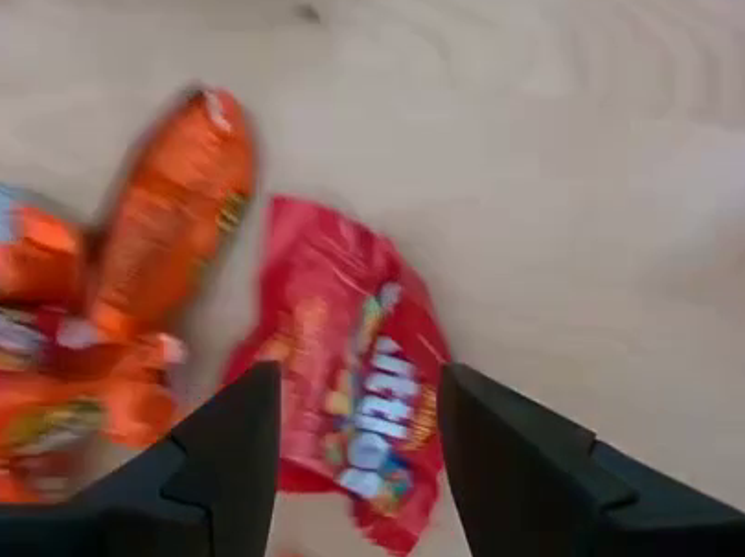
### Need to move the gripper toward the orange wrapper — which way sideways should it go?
left

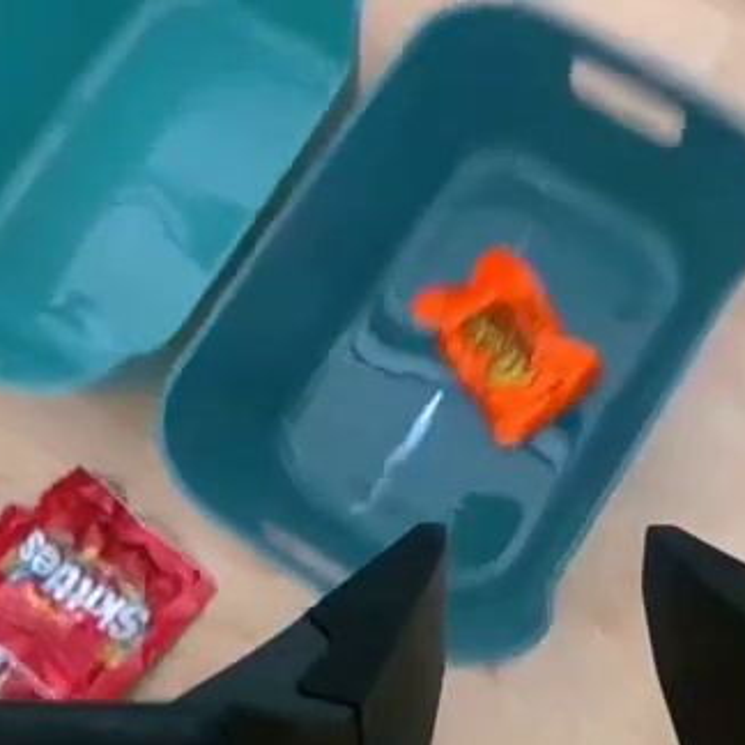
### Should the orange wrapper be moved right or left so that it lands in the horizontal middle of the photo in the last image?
left

